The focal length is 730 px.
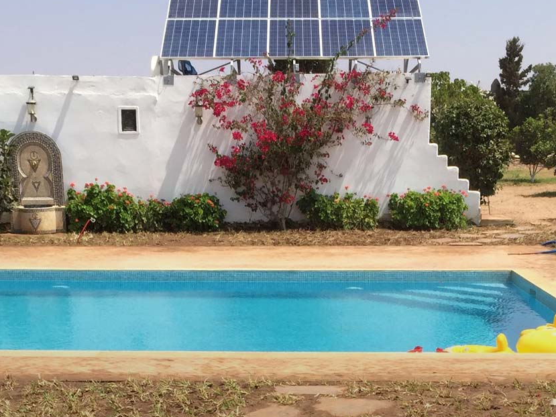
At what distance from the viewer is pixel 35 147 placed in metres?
14.5

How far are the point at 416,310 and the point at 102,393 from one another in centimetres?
569

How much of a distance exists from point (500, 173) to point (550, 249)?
4.89m

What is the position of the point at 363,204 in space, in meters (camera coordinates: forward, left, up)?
(14.63, -1.71, 0.08)

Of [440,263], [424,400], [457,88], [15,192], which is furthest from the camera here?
[457,88]

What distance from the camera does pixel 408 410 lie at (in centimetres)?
501

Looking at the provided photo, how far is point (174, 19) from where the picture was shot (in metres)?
15.8

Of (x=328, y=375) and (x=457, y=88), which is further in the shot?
(x=457, y=88)

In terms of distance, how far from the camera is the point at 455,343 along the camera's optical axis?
29.1 ft

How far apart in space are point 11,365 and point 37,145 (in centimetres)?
921

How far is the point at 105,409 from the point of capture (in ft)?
16.5

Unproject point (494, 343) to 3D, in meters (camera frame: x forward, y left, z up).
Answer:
(8.79, -2.58, -1.61)

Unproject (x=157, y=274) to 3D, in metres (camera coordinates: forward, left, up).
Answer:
(10.82, 1.79, -0.98)

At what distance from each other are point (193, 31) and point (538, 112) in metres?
38.7

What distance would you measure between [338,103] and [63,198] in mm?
5897

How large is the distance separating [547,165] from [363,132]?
19.3 meters

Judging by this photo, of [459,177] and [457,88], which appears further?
[457,88]

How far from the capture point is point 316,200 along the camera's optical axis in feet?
48.1

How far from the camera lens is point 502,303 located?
392 inches

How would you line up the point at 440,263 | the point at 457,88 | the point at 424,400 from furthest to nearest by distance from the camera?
the point at 457,88 → the point at 440,263 → the point at 424,400

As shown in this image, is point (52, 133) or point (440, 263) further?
point (52, 133)

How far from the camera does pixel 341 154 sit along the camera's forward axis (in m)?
14.9

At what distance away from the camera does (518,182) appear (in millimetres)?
31951
